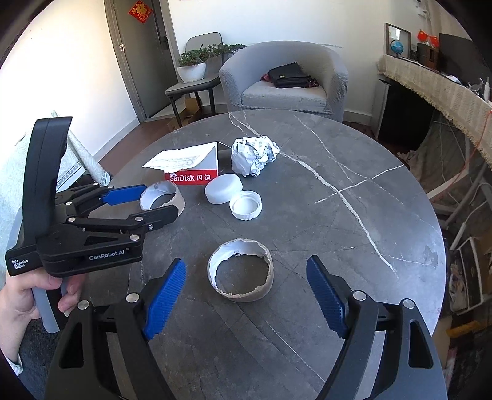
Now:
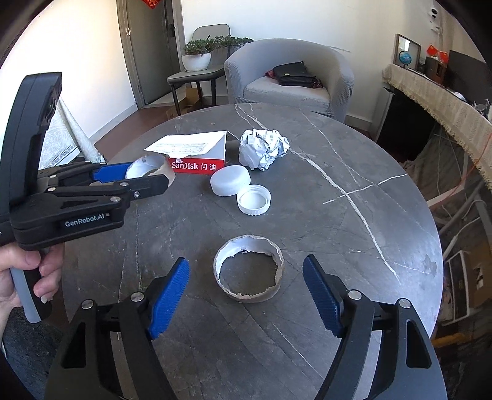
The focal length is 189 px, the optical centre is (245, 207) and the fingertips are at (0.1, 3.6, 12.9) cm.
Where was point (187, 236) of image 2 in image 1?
[186, 244]
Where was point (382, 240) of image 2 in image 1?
[377, 235]
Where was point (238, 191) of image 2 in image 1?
[231, 198]
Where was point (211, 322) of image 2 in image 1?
[209, 322]
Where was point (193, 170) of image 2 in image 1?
[190, 181]
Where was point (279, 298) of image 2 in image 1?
[272, 297]
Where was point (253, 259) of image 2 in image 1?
[246, 261]
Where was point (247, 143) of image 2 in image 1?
[238, 151]
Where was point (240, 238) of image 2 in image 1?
[232, 242]
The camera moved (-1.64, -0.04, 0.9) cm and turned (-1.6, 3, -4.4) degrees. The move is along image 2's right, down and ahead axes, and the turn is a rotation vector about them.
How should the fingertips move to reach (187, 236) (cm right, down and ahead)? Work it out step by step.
Match in image 1: (186, 244)
Lens distortion: too large to triangulate
Depth ≈ 15.9 cm
Right of the camera ≈ -5.1 cm
Down from the camera ≈ 2.5 cm
From the fingertips = (right, down, depth) − fingertips = (-5.1, 2.5, 15.9) − (0.1, 3.6, 12.9) = (-5.2, -1.1, 3.0) cm
Is that point where the fingertips would close? no
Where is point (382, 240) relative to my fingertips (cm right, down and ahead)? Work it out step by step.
Match in image 1: (377, 235)
Lens distortion: too large to triangulate
Depth ≈ 14.7 cm
Right of the camera ≈ 13.3 cm
Down from the camera ≈ 3.2 cm
From the fingertips = (right, down, depth) − fingertips = (13.3, 3.2, 14.7) − (0.1, 3.6, 12.9) = (13.2, -0.4, 1.8) cm
Is that point where the fingertips would close? no
